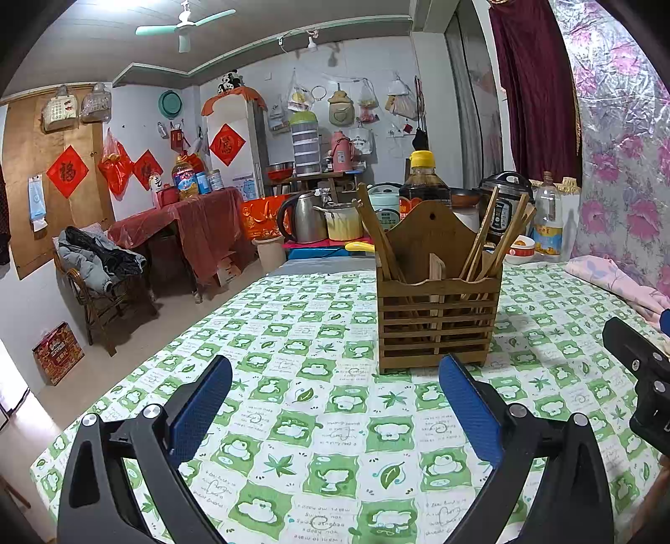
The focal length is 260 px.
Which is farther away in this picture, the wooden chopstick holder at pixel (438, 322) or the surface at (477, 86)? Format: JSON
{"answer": "surface at (477, 86)"}

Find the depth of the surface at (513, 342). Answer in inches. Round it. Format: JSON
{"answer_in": 12}

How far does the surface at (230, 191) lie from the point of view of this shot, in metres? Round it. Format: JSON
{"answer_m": 1.89}

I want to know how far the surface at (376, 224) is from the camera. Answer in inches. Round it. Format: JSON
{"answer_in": 9}

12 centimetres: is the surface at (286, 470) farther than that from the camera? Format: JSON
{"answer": true}

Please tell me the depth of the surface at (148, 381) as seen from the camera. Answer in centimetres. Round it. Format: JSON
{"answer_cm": 27}

